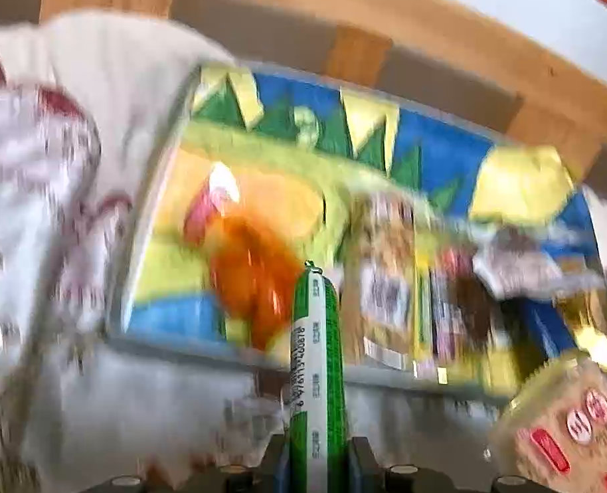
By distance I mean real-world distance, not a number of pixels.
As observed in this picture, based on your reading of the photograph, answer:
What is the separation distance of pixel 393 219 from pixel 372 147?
104mm

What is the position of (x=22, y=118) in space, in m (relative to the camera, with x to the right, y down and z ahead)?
(-0.174, -0.087, 0.267)

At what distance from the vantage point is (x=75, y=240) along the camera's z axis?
0.28 metres

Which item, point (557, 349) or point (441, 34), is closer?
point (557, 349)

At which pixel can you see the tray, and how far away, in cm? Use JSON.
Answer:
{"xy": [157, 241], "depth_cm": 30.1}

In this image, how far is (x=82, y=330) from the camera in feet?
0.81

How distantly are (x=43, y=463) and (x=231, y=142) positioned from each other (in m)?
0.26

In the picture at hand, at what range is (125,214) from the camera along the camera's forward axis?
0.982 feet

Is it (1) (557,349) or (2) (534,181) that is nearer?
(1) (557,349)

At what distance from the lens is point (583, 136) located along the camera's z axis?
44.6 cm

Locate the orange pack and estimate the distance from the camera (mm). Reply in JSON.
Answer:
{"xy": [250, 281], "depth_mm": 267}

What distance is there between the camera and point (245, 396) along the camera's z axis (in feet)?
0.81

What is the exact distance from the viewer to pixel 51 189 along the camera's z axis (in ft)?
0.84

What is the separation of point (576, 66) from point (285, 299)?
1.224ft

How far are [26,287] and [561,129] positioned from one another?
0.48 m

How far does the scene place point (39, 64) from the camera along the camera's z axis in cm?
29.4

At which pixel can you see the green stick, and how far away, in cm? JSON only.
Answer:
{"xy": [316, 400], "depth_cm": 14.4}

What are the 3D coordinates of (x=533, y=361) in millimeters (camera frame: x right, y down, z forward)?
(156, 74, 301)

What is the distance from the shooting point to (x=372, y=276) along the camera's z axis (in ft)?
0.94

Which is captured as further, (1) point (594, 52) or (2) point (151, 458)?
(1) point (594, 52)
